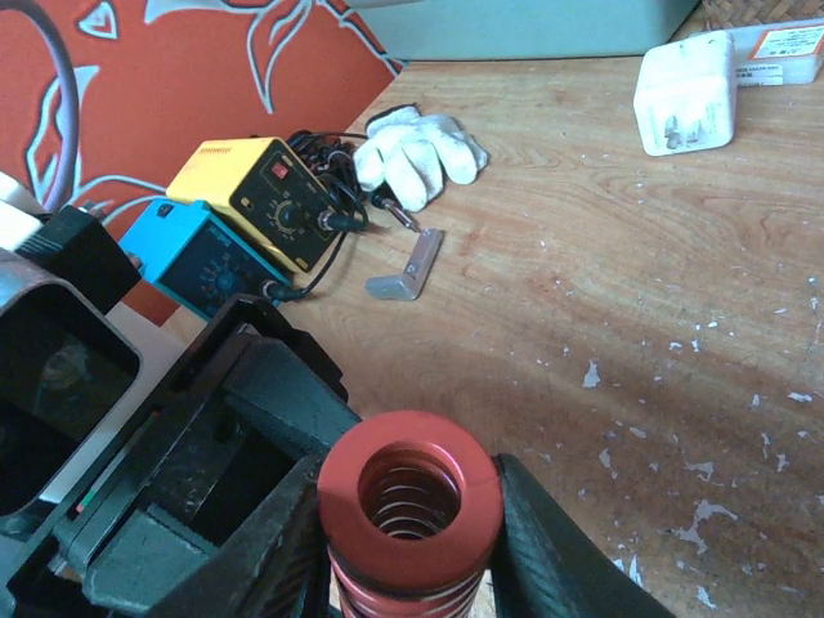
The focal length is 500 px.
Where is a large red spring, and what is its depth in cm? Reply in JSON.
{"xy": [407, 483], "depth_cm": 9.2}
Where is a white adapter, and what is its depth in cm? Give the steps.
Location: (685, 90)
Opposite edges: (679, 41), (693, 151)
Size in the image = sqrt((693 - 679)^2 + (151 - 41)^2) = 111 px
Real size: about 7.6 cm
Depth = focal length * real size / size in the image = 500 * 7.6 / 111 = 34.2 cm
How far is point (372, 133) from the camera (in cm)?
58.8
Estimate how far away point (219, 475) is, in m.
0.134
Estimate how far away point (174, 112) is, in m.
0.590
